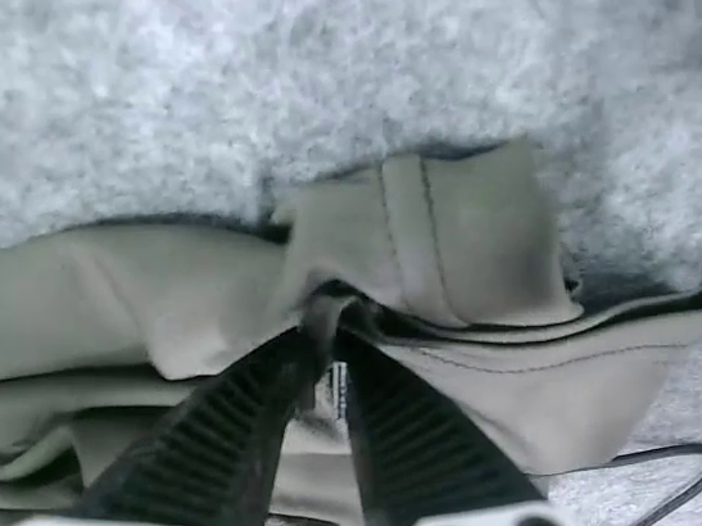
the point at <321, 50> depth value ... 94 mm
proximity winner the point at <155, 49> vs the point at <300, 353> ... the point at <155, 49>
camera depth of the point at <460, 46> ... 95 mm
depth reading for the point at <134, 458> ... 90 mm
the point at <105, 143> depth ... 104 mm
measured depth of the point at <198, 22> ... 92 mm
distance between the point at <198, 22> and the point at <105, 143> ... 28 mm
